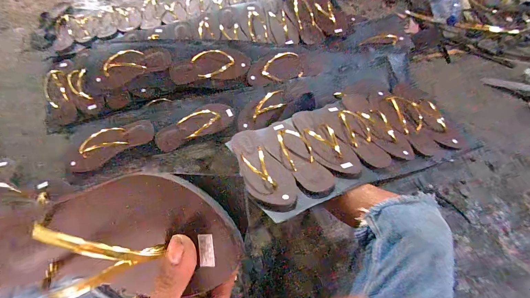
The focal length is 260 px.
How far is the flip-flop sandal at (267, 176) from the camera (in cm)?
60.0
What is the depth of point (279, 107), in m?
0.797
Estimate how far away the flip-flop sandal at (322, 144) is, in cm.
63.9
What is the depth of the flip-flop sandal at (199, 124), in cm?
79.0
